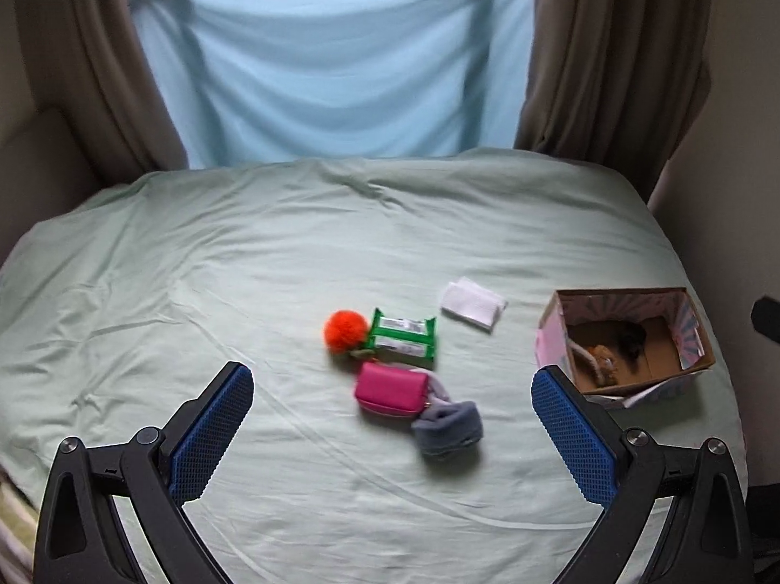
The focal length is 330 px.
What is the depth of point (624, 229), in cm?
65.5
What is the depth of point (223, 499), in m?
0.348
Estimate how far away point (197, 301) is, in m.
0.563
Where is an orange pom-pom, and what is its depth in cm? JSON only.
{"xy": [345, 329], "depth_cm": 48.2}
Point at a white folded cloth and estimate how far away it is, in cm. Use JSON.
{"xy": [472, 304], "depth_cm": 54.9}
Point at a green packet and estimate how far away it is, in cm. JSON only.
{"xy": [405, 334], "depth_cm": 49.8}
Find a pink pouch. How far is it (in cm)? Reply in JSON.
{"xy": [392, 396], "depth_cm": 42.8}
